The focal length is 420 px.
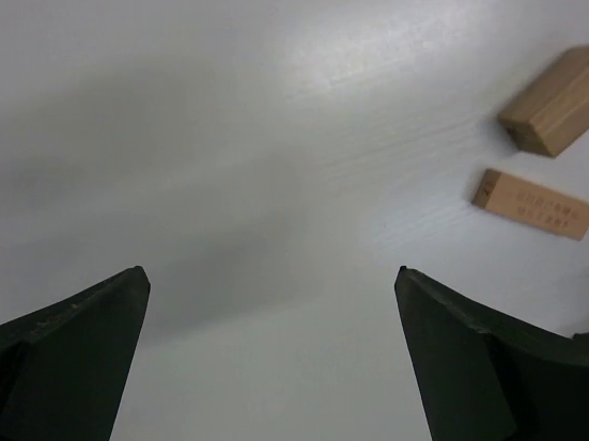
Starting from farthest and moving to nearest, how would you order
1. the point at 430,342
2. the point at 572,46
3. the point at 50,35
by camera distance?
the point at 572,46
the point at 50,35
the point at 430,342

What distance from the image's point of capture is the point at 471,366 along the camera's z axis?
9.2 cm

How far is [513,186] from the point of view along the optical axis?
0.829 ft

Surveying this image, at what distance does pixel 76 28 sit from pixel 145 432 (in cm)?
25.8

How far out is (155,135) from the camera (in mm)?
230

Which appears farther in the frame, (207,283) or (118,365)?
(207,283)

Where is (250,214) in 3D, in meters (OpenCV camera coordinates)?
(-0.026, -0.004, 0.250)

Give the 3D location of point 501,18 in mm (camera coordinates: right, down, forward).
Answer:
(116, -113, 235)

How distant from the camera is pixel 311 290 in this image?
27.0 cm

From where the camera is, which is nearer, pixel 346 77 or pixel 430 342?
pixel 430 342

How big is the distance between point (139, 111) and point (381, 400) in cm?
25.4

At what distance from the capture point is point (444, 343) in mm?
108

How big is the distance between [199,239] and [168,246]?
0.062 feet

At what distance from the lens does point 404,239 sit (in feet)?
0.879

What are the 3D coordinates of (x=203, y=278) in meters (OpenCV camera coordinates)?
(-0.056, 0.036, 0.258)

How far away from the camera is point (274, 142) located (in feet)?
0.786

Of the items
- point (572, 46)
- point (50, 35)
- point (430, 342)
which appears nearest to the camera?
point (430, 342)

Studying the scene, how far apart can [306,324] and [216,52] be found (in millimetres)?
174

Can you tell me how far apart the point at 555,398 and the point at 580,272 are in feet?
0.919

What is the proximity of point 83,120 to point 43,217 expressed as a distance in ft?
0.201

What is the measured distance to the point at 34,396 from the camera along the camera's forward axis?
8.3 centimetres

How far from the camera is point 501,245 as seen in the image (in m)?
0.278

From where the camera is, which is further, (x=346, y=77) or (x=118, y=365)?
(x=346, y=77)
